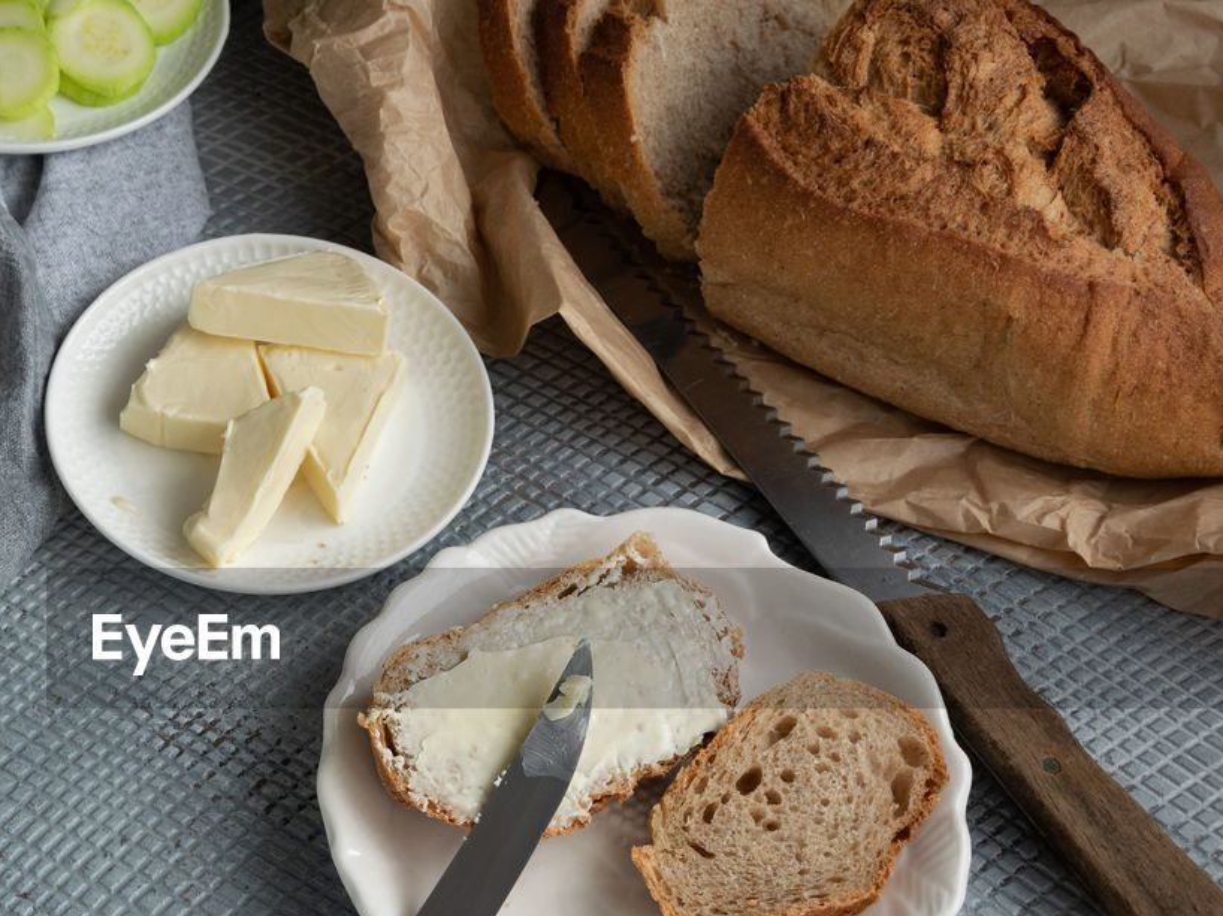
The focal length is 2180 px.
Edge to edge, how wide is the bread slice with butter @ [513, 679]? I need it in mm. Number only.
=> 66
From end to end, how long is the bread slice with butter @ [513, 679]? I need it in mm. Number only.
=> 112
